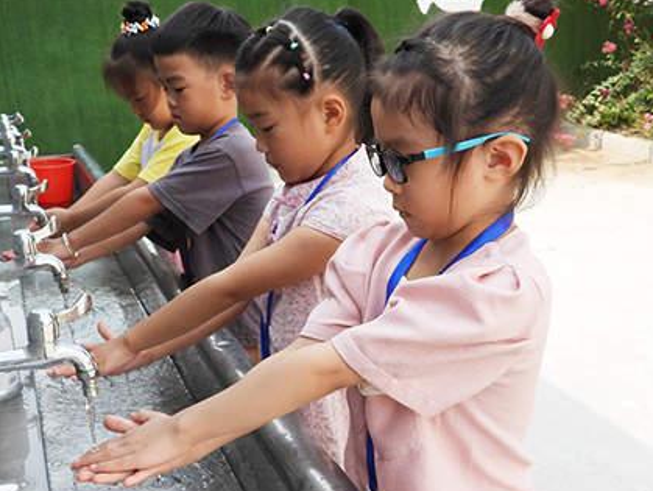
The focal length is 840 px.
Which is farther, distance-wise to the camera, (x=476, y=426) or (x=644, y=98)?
(x=644, y=98)

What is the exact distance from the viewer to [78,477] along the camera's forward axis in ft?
3.44

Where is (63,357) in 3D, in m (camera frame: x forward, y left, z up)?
(1.10, 0.36, -0.15)

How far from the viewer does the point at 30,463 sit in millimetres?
1453

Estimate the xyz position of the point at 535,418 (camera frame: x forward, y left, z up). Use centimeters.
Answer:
(312, -77, -64)

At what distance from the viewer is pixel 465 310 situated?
3.40ft

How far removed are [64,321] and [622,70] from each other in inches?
317

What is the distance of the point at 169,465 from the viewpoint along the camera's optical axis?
3.54 ft

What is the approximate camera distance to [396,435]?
1.14 meters

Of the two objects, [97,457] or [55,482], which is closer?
[97,457]

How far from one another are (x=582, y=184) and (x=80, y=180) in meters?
4.20

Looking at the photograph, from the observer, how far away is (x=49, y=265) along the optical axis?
5.12 ft

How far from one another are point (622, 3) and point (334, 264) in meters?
7.61

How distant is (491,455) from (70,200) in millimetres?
3442

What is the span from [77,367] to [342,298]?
41 cm

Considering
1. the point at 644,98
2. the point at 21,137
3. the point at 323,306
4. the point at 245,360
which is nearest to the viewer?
the point at 323,306

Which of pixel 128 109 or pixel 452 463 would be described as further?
pixel 128 109

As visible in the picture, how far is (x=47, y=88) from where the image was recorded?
271 inches

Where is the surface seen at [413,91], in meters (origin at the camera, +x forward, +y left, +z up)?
(1.15, -0.12, 0.20)

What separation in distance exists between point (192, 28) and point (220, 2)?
5603mm

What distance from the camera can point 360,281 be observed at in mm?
1291

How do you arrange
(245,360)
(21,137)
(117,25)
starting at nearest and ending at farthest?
(245,360) → (21,137) → (117,25)

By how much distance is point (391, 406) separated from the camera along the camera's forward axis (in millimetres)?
1154
